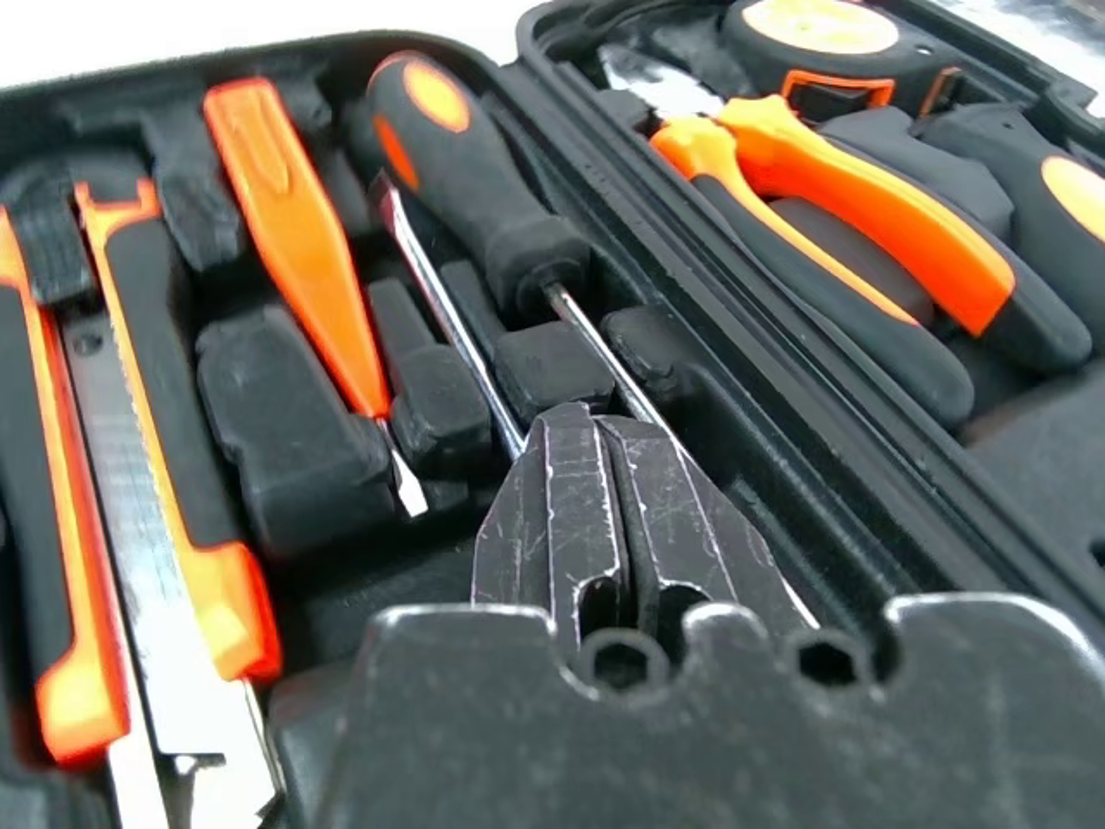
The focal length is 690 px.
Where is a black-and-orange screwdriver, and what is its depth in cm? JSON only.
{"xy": [458, 164], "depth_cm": 15.5}
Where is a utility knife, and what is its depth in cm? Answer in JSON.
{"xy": [147, 468], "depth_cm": 11.7}
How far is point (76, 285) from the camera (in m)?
0.132
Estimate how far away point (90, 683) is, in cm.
9.0
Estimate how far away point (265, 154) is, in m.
0.154
